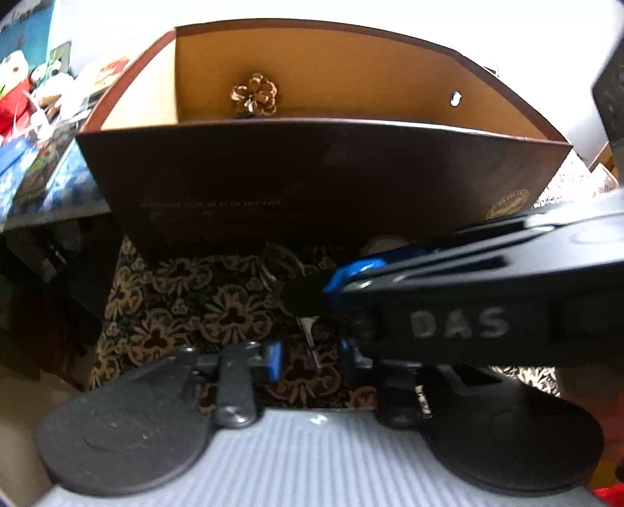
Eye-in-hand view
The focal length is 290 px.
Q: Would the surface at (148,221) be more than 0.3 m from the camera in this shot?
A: no
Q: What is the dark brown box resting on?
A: The dark brown box is on a patterned cloth.
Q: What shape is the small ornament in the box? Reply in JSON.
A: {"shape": "flower-like"}
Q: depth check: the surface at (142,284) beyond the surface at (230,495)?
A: yes
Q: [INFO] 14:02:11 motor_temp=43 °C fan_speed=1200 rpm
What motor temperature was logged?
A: 43 °C
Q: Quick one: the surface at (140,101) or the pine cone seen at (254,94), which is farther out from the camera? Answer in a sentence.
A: Of the pine cone seen at (254,94) and the surface at (140,101), the more distant from the viewpoint is the pine cone seen at (254,94).
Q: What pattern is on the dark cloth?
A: A floral pattern
